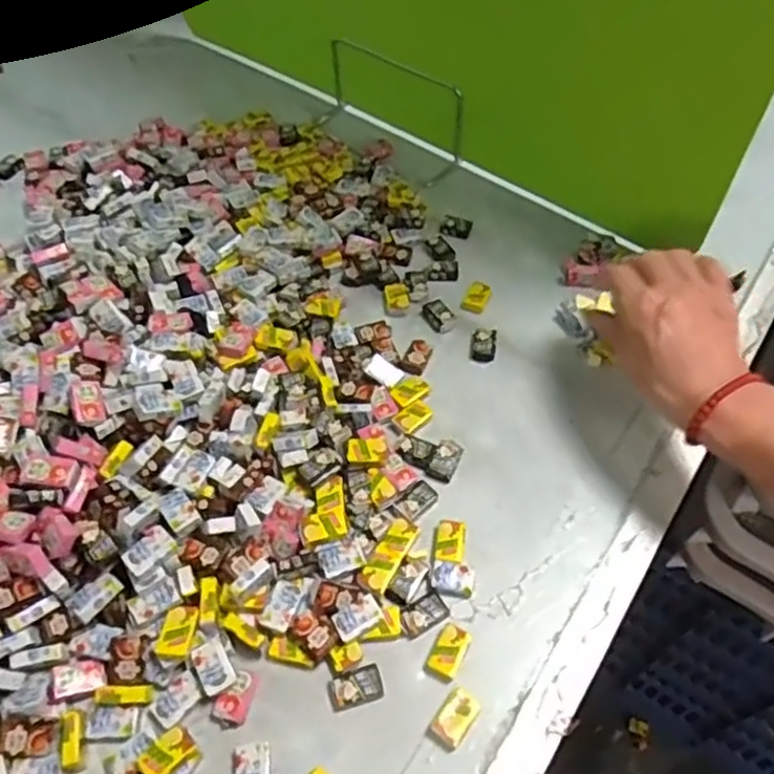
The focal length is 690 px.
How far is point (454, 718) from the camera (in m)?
0.36
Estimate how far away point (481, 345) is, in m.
0.51
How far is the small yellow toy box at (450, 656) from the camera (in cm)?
38.4
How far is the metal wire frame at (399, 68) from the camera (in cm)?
64.4
